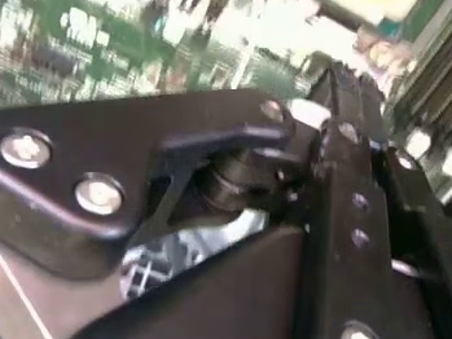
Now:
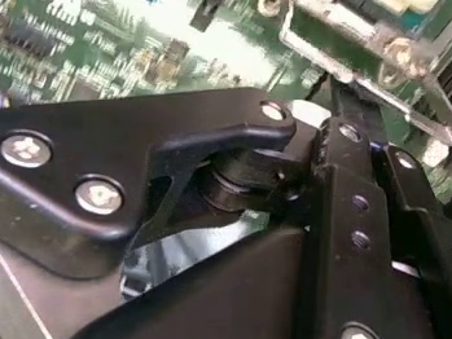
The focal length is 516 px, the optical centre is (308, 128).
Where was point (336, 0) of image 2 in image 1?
[319, 13]
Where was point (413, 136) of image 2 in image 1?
[398, 129]
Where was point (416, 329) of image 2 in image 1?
on the gripper
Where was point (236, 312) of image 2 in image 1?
on the gripper
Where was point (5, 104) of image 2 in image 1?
hidden
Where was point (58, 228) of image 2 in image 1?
on the gripper
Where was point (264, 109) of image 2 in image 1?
moved
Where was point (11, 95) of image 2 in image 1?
hidden
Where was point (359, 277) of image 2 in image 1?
on the gripper
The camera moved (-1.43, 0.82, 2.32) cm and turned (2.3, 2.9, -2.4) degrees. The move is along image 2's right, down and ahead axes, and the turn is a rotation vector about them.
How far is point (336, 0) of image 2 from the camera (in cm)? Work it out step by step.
Same point in image 1: (319, 13)
Lens distortion: small
Corrected for the turn = (319, 13) rotated by (-2.3, -2.9, 2.4) degrees = (297, 35)
Disparity in x = 297 − 336 = -39 px
Pixels from centre = 297 − 308 = -11 px
Depth = (focal length × move right − pixels from centre × move ahead) ÷ disparity = (516 × (-1.43) − (-11) × 2.32) ÷ (-39) = (-737.88 − (-25.52)) ÷ (-39) = -712.36 ÷ (-39) = 18.3 cm
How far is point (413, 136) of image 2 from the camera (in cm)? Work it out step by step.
Same point in image 1: (398, 129)
Lens distortion: small
Corrected for the turn = (398, 129) rotated by (-2.3, -2.9, 2.4) degrees = (371, 153)
Disparity in x = 371 − 413 = -42 px
Pixels from centre = 371 − 308 = 63 px
Depth = (focal length × move right − pixels from centre × move ahead) ÷ disparity = (516 × (-1.43) − 63 × 2.32) ÷ (-42) = (-737.88 − 146.16) ÷ (-42) = -884.04 ÷ (-42) = 21.0 cm
